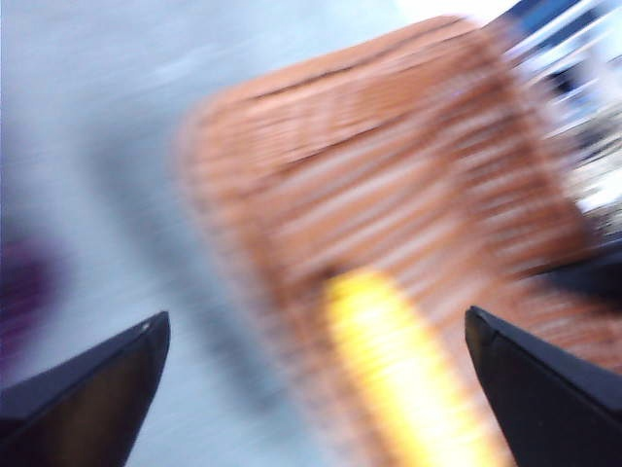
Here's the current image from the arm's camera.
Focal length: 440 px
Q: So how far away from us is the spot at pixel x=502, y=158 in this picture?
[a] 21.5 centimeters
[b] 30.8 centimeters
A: [b] 30.8 centimeters
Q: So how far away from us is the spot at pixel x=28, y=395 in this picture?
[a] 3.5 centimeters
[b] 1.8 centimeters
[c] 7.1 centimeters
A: [c] 7.1 centimeters
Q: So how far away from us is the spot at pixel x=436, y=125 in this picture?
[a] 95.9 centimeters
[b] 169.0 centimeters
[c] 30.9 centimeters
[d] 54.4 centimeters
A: [c] 30.9 centimeters
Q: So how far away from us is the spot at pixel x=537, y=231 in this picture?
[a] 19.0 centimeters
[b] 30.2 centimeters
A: [b] 30.2 centimeters
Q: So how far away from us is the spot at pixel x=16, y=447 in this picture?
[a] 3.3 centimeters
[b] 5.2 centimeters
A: [b] 5.2 centimeters
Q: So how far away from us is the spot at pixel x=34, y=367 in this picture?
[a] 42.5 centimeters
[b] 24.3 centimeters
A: [b] 24.3 centimeters
